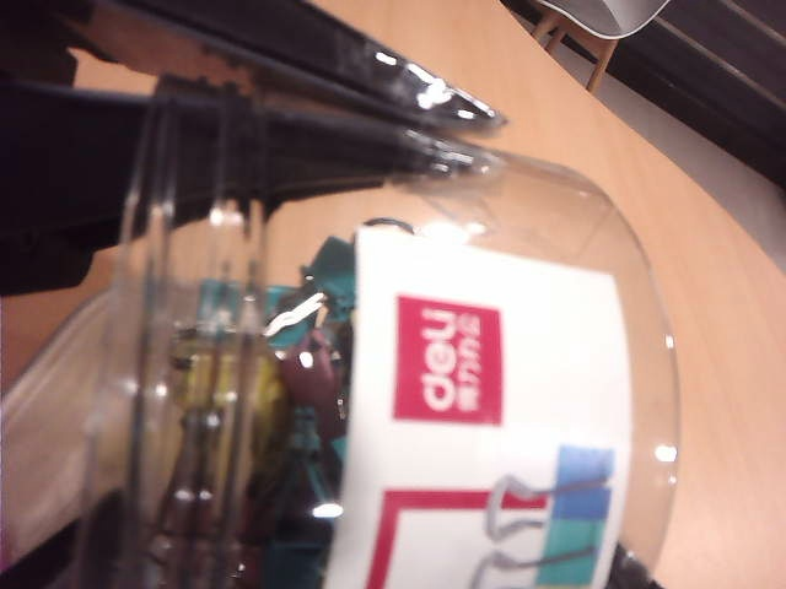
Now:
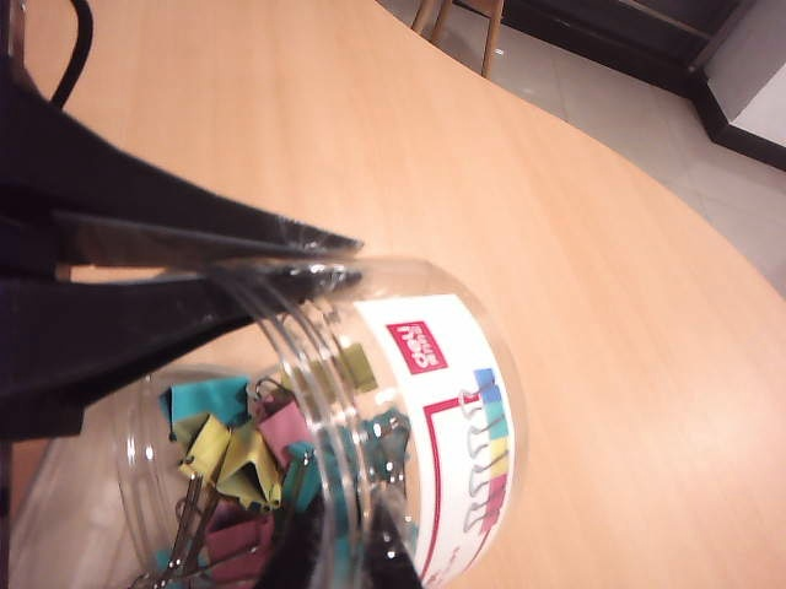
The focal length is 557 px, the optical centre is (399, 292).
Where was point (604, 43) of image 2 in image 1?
[704, 112]
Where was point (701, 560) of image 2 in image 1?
out of view
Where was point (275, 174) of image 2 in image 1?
hidden
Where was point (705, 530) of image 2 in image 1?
out of view
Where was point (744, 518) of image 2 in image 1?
out of view
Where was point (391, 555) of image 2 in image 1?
on the gripper
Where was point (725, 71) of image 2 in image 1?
out of view
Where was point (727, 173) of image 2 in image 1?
out of view
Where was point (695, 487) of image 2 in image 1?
out of view
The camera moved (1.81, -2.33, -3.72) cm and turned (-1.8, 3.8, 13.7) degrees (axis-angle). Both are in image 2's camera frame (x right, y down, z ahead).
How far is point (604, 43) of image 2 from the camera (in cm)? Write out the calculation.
In image 1: (704, 112)
Lens distortion: small
Without the rotation = (704, 112) rotated by (1.8, -3.8, -13.7) degrees = (610, 37)
Parallax in x = 610 - 604 = 6 px, too small to triangulate
Estimated depth ≈ 308.7 cm
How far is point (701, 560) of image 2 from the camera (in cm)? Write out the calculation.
In image 1: out of view, so can't triangulate
Estimated depth ≈ 36.6 cm
